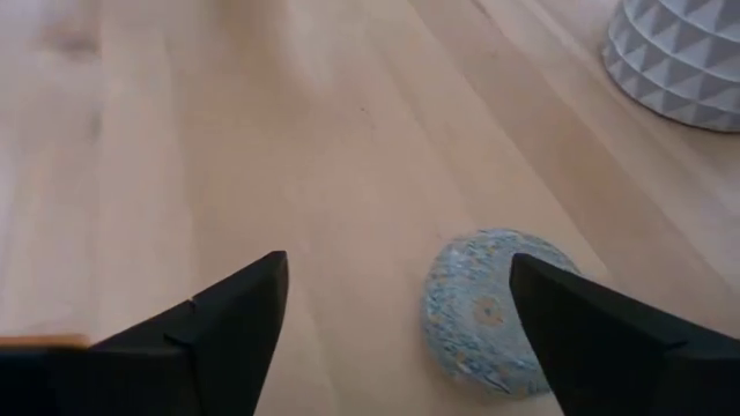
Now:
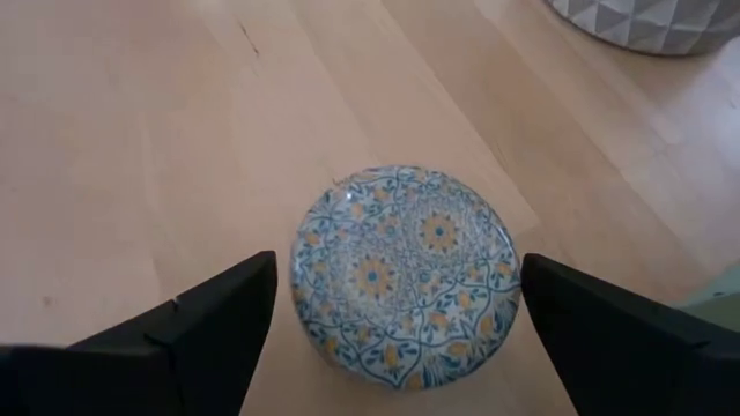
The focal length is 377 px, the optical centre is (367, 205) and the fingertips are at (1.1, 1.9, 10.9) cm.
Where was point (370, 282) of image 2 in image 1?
[486, 315]
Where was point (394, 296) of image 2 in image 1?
[505, 326]
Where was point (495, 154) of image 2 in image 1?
[573, 219]
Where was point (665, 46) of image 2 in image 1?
[730, 126]
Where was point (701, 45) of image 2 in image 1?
out of view
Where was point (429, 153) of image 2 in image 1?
[518, 217]
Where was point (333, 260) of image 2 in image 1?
[459, 297]
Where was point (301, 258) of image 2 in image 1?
[435, 294]
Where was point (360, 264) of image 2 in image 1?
[478, 301]
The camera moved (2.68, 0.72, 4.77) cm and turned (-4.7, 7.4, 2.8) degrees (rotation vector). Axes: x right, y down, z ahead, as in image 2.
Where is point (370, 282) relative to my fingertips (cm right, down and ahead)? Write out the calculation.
Match in image 1: (486, 315)
Lens distortion: small
Without the rotation = (486, 315) rotated by (4.7, -7.4, -2.8) degrees = (437, 275)
Disparity in x = 437 - 370 = 67 px
Pixels from centre = 437 - 367 = 70 px
Depth = (focal length * move right - pixels from centre * move ahead) / disparity = (377 * 2.68 - 70 * 4.77) / 67 = (1010.36 - 333.9) / 67 = 676.46 / 67 = 10.1 cm
Right of the camera = (x - centre x) * depth / focal length = (370 - 367) * 10.1 / 377 = 0.1 cm
Down from the camera = (y - centre y) * depth / focal length = (282 - 205) * 10.1 / 377 = 2.1 cm
Offset = (right, down, depth) - fingertips = (0.1, 2.1, 10.1) - (1.1, 1.9, 10.9) = (-1.0, 0.2, -0.8) cm
Between the fingers? yes
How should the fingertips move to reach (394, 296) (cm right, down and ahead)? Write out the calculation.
Match in image 1: (505, 326)
Lens distortion: small
Without the rotation = (505, 326) rotated by (4.7, -7.4, -2.8) degrees = (454, 284)
Disparity in x = 454 - 394 = 60 px
Pixels from centre = 454 - 367 = 87 px
Depth = (focal length * move right - pixels from centre * move ahead) / disparity = (377 * 2.68 - 87 * 4.77) / 60 = (1010.36 - 414.99) / 60 = 595.37 / 60 = 9.9 cm
Right of the camera = (x - centre x) * depth / focal length = (394 - 367) * 9.9 / 377 = 0.7 cm
Down from the camera = (y - centre y) * depth / focal length = (296 - 205) * 9.9 / 377 = 2.4 cm
Offset = (right, down, depth) - fingertips = (0.7, 2.4, 9.9) - (1.1, 1.9, 10.9) = (-0.4, 0.5, -1.0) cm
Between the fingers? yes
